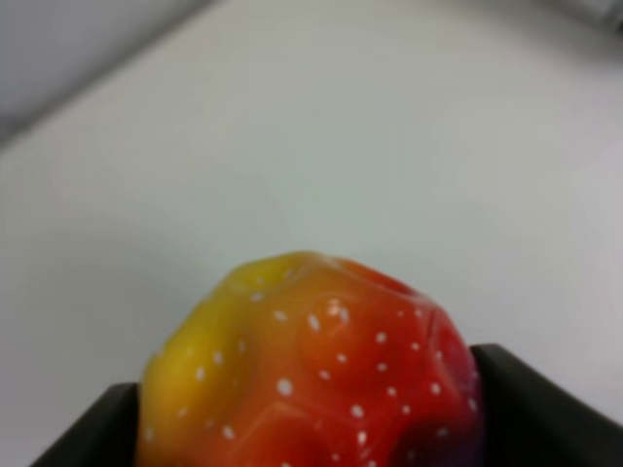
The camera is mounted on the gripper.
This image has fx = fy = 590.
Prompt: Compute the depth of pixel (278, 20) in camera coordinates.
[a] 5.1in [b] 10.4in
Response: [b] 10.4in

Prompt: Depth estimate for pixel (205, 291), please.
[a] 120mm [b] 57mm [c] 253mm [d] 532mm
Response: [c] 253mm

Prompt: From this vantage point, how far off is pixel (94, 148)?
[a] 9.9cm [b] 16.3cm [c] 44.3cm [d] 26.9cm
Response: [d] 26.9cm

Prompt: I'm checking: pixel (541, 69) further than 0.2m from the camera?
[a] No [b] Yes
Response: [b] Yes

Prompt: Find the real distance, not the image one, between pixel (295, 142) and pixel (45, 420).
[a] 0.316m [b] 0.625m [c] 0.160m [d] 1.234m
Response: [c] 0.160m

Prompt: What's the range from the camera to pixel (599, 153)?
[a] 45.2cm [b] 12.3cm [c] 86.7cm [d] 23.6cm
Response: [d] 23.6cm

